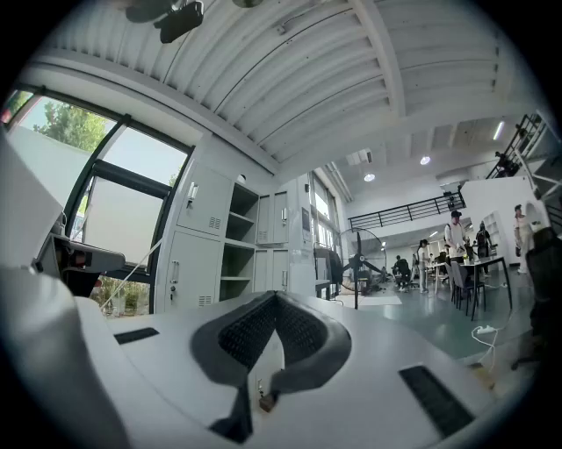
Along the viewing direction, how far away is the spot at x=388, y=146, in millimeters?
3495 millimeters
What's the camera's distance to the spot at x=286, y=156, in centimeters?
193.2 centimeters
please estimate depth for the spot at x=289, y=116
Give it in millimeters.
1307 millimeters
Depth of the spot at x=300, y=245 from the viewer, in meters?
2.288 meters
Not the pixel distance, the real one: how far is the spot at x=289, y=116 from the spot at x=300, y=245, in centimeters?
194.6 centimeters
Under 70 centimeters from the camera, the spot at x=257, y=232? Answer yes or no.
no
